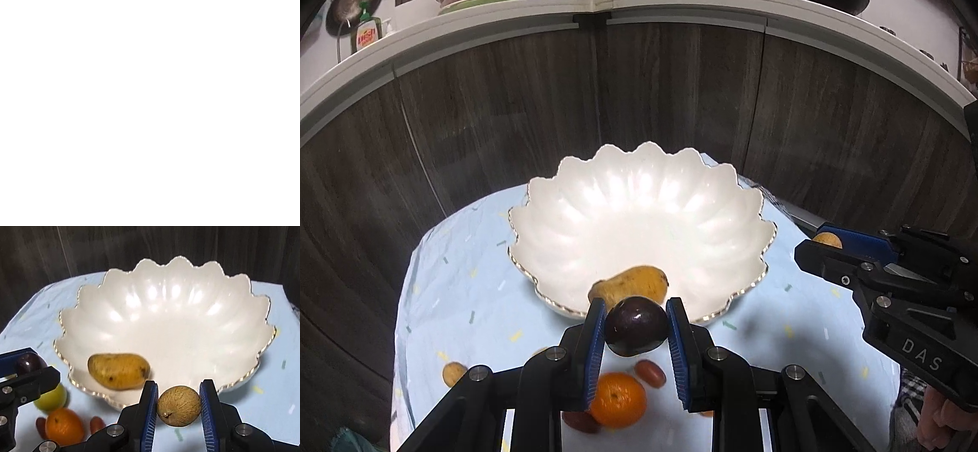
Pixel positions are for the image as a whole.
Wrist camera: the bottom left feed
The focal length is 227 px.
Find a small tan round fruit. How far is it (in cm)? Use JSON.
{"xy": [178, 406], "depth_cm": 10.3}
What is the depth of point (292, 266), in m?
0.41
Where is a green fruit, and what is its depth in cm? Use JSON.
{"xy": [51, 398], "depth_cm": 23.0}
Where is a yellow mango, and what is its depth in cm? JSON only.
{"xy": [119, 371], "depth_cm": 24.1}
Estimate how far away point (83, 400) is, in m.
0.26
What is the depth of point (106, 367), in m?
0.24
